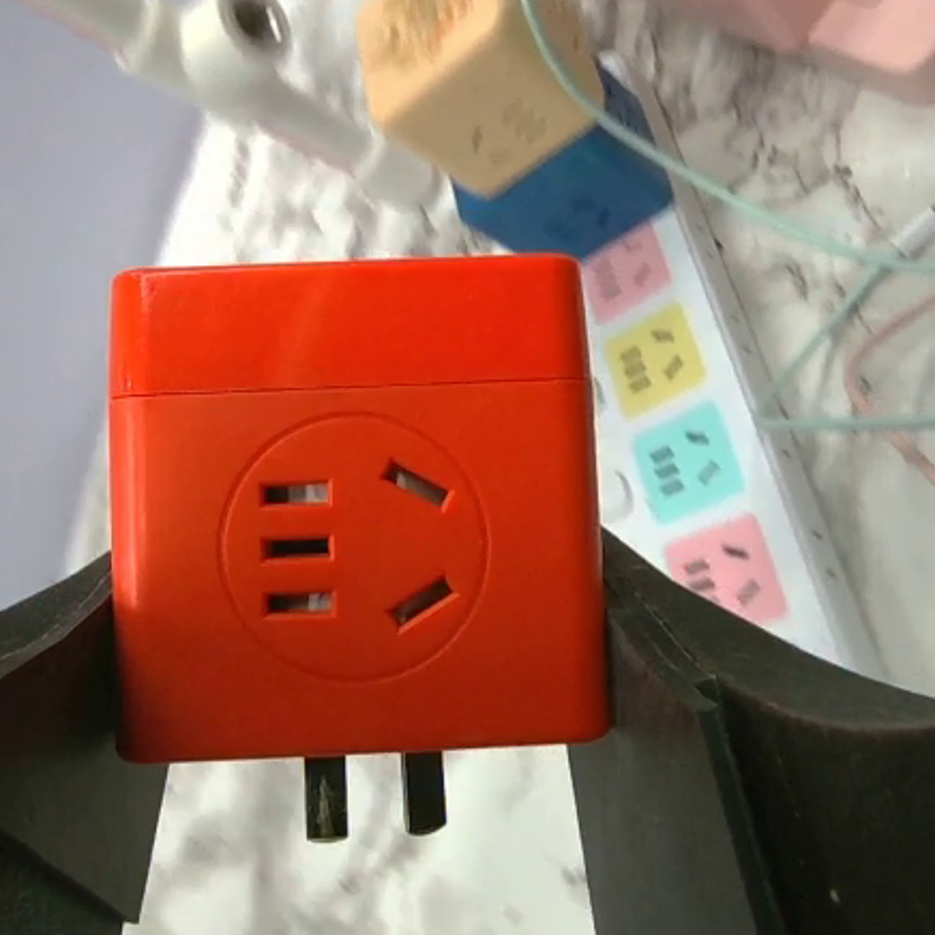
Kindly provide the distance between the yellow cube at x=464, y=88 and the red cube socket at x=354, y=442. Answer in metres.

0.184 metres

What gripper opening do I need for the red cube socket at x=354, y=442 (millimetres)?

58 millimetres

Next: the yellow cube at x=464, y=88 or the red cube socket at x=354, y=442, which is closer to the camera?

the red cube socket

